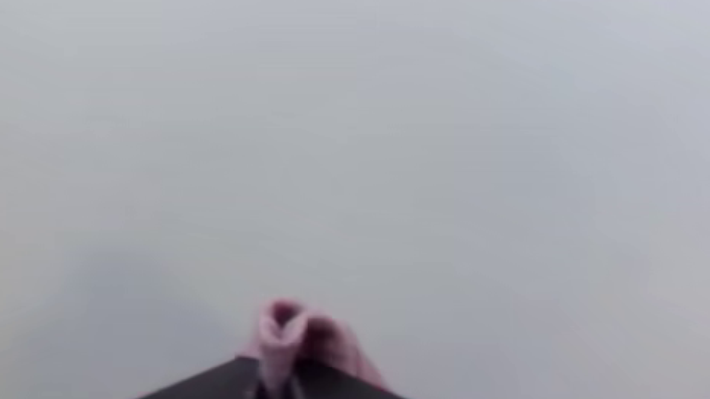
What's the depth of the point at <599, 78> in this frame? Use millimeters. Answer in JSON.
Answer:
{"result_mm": 330}
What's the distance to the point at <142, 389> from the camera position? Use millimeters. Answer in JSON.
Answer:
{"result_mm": 335}
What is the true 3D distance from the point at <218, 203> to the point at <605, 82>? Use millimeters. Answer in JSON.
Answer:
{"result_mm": 273}
